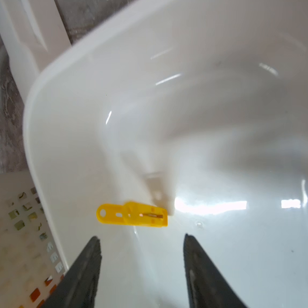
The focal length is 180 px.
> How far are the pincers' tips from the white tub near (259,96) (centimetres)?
Roughly 10.0 centimetres.
